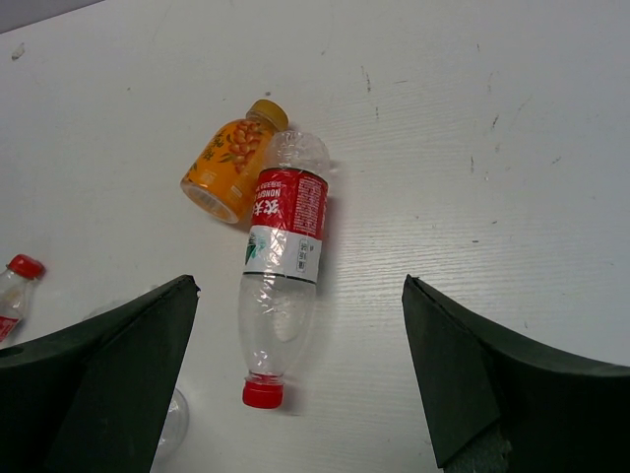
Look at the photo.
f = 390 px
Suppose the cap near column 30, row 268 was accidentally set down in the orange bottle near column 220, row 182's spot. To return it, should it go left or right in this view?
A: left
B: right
A
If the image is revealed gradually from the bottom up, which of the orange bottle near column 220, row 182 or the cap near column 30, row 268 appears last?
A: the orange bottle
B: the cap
A
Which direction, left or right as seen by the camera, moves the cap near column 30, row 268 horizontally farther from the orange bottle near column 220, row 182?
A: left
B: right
A
